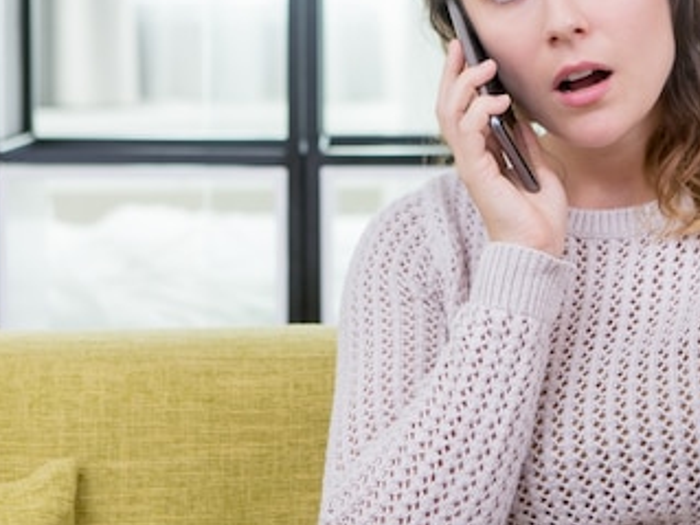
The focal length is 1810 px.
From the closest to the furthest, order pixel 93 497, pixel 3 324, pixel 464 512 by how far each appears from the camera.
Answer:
pixel 464 512
pixel 93 497
pixel 3 324

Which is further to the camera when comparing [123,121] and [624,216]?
[123,121]

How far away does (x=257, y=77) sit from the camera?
2.37 metres

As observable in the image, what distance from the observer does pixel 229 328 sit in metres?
1.91

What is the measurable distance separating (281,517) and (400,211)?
0.35m

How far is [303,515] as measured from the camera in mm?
1814

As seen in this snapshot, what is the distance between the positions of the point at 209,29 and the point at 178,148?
0.60 ft

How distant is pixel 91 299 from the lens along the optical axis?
92.4 inches

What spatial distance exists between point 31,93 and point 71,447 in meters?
0.69

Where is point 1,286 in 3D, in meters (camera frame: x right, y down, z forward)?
(-0.42, 0.03, 2.21)

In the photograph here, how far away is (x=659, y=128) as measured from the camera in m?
1.64

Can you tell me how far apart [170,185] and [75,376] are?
561 millimetres

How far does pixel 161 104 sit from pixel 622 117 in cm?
100

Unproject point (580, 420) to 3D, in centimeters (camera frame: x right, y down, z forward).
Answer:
(19, 13, 152)

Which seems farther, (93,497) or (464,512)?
(93,497)

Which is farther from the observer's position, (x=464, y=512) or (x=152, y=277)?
(x=152, y=277)

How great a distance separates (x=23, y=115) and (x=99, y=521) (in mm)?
722

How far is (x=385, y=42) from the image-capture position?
232cm

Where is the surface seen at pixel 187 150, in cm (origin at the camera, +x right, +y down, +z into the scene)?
(-20, -14, 225)

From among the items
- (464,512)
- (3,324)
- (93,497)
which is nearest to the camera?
(464,512)

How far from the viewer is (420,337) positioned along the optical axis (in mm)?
1575

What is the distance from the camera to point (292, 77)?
2.18 meters

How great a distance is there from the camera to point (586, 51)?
58.7 inches
